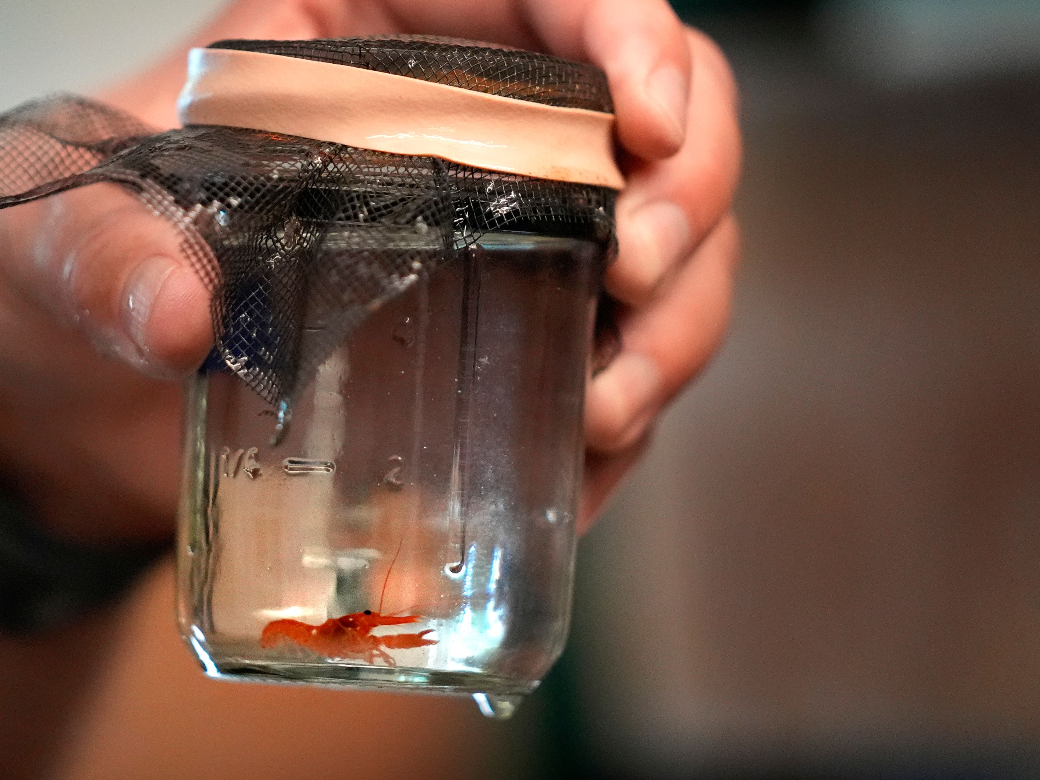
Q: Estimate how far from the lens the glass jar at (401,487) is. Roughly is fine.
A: 34 centimeters
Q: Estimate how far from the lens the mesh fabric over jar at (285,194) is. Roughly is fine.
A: 34 centimeters
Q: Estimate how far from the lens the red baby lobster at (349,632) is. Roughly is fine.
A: 34 centimeters
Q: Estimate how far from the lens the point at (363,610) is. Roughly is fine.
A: 34 centimeters
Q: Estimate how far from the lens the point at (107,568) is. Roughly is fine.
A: 51 centimeters
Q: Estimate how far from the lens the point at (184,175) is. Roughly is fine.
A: 34 centimeters
